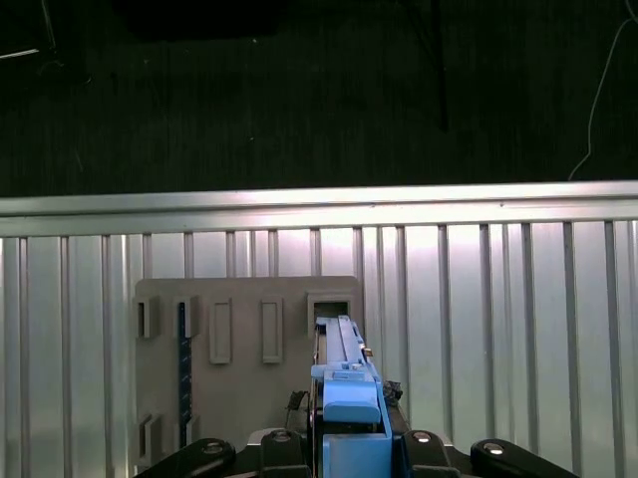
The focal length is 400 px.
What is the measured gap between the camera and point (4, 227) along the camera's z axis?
0.37 m

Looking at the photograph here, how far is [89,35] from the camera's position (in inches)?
46.99

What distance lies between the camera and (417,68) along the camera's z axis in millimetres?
1204

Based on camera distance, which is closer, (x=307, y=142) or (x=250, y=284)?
(x=250, y=284)

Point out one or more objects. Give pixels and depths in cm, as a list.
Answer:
- grey fixture plate (218, 368): 35.6 cm

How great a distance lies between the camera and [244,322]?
1.172ft

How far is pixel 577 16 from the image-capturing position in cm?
122.6

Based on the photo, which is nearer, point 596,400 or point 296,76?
point 596,400

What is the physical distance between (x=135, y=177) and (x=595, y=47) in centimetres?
148.7

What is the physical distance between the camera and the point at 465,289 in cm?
36.8

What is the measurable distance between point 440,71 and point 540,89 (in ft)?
1.09

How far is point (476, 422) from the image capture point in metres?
0.36

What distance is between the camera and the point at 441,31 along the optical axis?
1208 millimetres

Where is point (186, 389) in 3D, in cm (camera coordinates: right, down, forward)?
(-11.7, 13.0, 34.7)

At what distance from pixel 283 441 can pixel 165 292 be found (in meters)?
0.28

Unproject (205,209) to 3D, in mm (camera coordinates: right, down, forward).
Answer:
(-106, -31, 368)

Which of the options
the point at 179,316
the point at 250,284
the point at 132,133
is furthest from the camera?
the point at 132,133

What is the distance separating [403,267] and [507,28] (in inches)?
47.54
